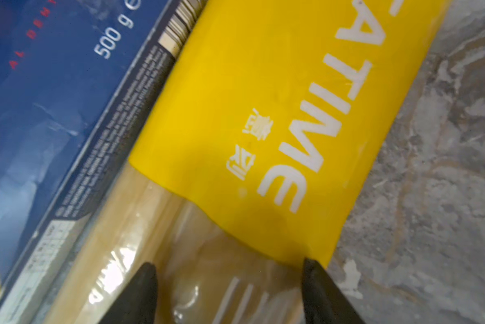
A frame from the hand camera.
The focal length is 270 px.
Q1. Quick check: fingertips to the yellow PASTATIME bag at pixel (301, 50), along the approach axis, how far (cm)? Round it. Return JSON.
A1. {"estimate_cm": 3}

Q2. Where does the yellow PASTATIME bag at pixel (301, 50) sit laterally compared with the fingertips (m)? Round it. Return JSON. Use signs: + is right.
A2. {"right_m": 0.02}

